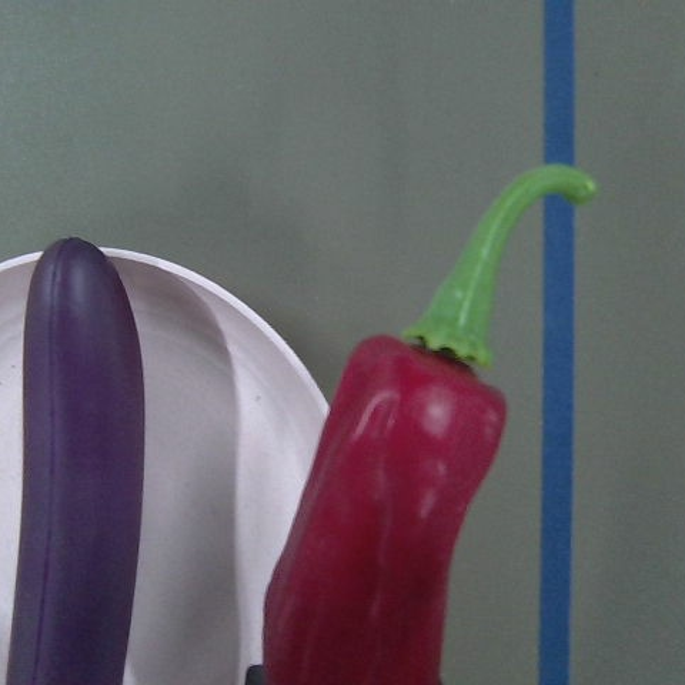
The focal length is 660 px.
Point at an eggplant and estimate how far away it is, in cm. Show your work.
Position in the image: (82, 343)
Edges: (23, 460), (142, 466)
Size in the image = sqrt((142 - 23)^2 + (466 - 460)^2) = 119 px
Real size: about 3.8 cm
Depth = focal length * real size / size in the image = 660 * 3.8 / 119 = 21.1 cm
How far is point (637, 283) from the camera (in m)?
0.23
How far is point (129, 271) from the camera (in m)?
0.24
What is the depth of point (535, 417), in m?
0.23
